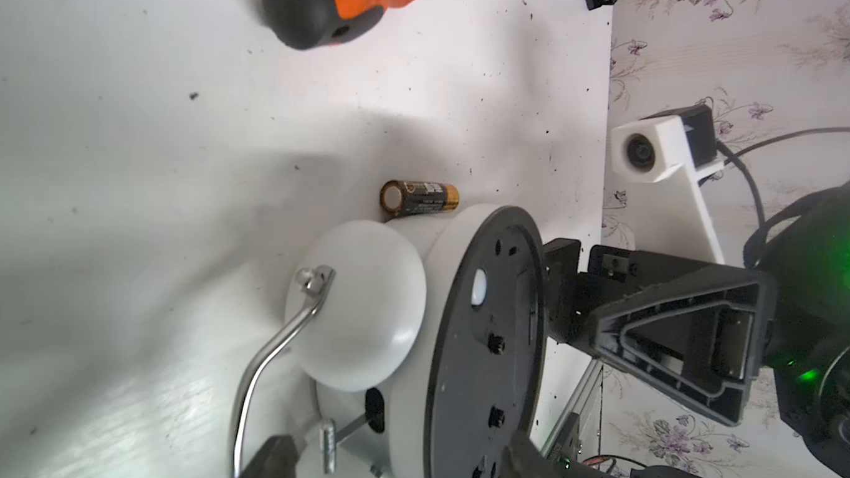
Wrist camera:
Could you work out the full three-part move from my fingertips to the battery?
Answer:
0.2 cm to the right; 1.4 cm up; 9.9 cm forward
